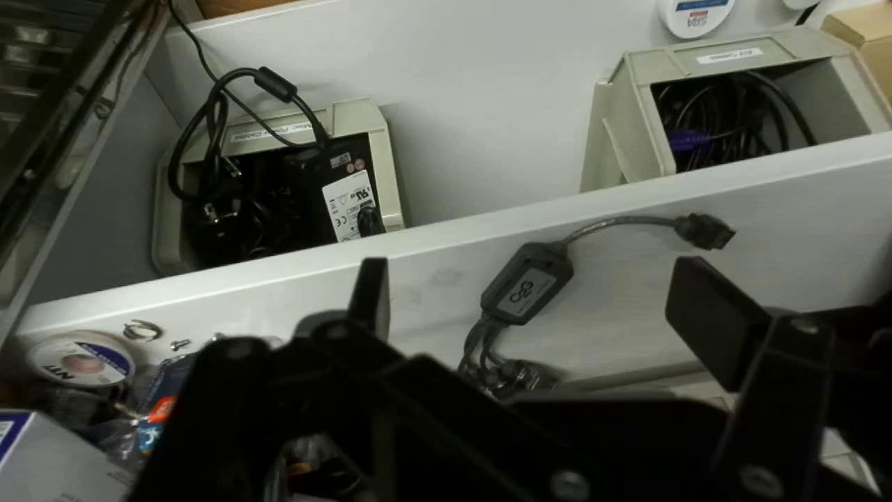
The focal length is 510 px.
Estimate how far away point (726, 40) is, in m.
0.510
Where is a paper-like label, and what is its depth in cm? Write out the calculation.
Location: (348, 194)
Endpoints: (343, 178), (358, 228)
Span in the image = √((358 - 343)² + (228 - 178)²) = 52 px
Real span ≈ 5.0 cm
Distance = focal length × real span / span in the image = 510 × 5.0 / 52 = 49.0 cm
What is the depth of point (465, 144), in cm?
62.4
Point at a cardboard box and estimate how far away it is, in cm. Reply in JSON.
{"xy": [859, 25], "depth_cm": 48.5}
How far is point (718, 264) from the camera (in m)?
0.321
